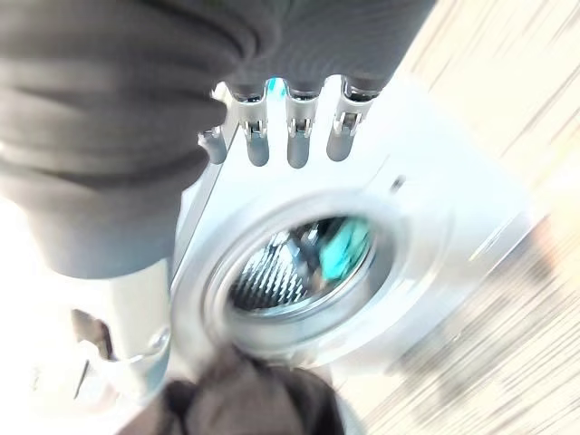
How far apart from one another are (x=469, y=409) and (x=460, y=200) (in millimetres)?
452

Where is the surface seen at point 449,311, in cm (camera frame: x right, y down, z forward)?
(33.3, 15.4, 55.3)

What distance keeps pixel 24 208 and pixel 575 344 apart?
2.288ft

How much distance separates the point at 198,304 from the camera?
0.37 meters

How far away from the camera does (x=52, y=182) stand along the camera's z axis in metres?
0.07

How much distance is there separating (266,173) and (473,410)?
2.078ft

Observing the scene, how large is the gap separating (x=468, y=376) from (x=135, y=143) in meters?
0.74

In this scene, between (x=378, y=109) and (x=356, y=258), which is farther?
(x=356, y=258)

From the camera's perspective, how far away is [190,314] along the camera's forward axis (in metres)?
0.37

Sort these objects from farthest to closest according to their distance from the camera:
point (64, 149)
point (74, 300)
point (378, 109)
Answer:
point (378, 109)
point (74, 300)
point (64, 149)

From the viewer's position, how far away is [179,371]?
41.6 centimetres

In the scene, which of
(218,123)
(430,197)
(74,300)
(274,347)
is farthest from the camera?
(274,347)

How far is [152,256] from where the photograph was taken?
0.391 ft

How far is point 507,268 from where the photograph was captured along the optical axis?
1.707 ft

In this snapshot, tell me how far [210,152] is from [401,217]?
0.932 feet

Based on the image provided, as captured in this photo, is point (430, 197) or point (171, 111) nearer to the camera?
point (171, 111)

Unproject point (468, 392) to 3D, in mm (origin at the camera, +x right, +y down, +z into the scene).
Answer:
(387, 325, 578)

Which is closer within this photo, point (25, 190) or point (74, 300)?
point (25, 190)

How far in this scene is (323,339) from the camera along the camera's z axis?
523 mm

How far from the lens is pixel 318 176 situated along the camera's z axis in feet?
1.04

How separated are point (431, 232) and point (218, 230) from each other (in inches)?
12.15

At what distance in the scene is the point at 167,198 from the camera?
83 mm

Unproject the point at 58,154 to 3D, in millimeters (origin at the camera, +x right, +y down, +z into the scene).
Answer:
(-48, -17, 64)
